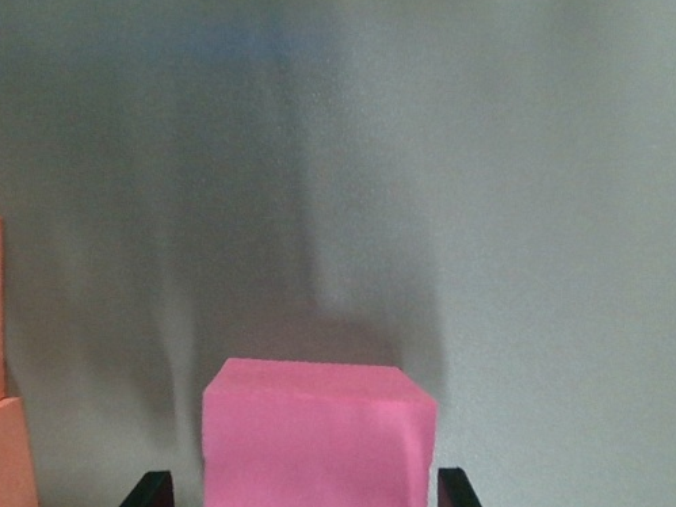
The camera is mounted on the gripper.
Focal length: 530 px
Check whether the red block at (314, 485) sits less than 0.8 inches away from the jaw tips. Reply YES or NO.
NO
